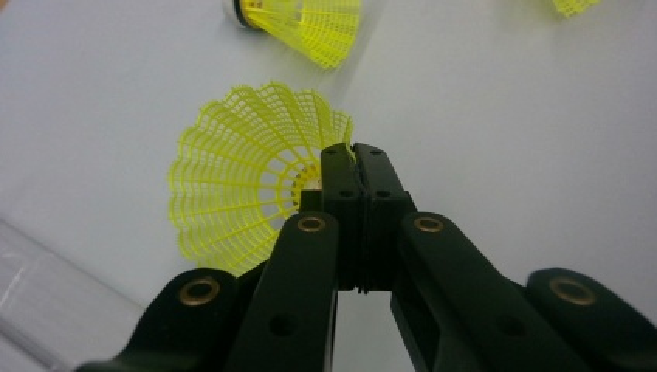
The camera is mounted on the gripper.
Need the closer of pixel [141, 27] and the tray at pixel [47, 303] to the camera.
The tray at pixel [47, 303].
Measure pixel [141, 27] to the tray at pixel [47, 303], straight line.
7.3 inches.
What is the direct line distance between pixel [632, 30] and pixel [519, 93]?
2.8 inches.
What's the depth to pixel [288, 31]?
7.7 inches.
Tell me if pixel [519, 93] is nearer to the camera than 4 inches.
No.
